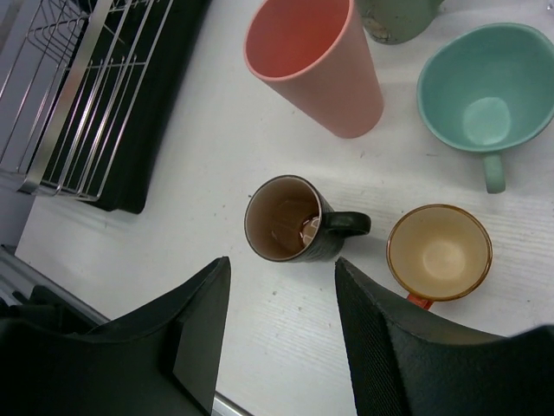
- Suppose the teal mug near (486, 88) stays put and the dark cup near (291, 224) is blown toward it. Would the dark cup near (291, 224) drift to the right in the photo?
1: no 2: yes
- 2
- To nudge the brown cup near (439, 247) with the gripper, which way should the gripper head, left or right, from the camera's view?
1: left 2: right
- 2
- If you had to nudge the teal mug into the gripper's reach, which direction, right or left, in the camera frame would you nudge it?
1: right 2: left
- 2
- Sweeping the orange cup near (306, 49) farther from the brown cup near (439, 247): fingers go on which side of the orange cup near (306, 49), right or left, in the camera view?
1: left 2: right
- 2
